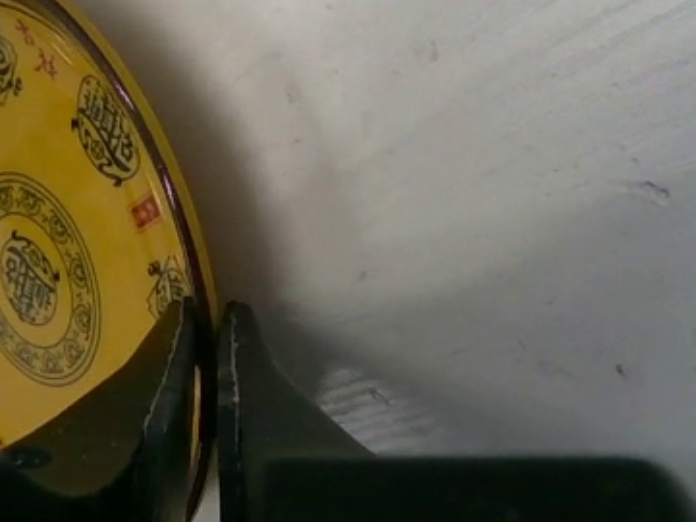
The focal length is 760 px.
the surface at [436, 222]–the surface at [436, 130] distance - 0.015m
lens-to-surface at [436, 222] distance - 0.125m
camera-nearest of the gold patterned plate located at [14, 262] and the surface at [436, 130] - the surface at [436, 130]
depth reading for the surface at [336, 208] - 0.133m
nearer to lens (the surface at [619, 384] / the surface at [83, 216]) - the surface at [619, 384]
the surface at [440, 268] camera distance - 0.126m
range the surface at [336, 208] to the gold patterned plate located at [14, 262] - 0.089m
